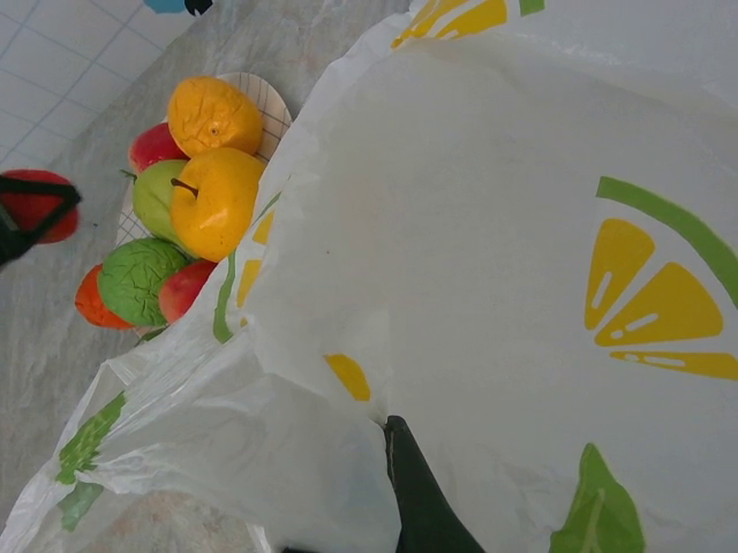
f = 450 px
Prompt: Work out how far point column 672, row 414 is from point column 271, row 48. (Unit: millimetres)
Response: 400

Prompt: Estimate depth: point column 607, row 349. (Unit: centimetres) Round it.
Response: 21

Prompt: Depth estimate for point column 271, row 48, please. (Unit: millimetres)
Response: 399

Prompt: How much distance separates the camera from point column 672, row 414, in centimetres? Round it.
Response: 19

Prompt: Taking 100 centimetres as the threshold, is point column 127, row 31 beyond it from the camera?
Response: No.

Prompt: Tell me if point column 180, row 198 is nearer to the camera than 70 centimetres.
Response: Yes.

